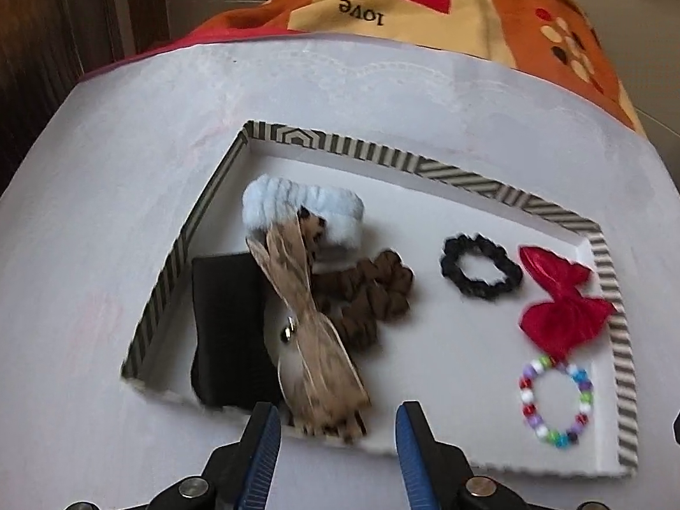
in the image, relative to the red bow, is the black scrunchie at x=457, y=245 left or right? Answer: Left.
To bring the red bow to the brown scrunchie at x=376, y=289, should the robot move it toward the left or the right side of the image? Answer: Left.
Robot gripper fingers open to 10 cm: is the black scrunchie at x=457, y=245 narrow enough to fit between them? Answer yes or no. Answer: Yes.
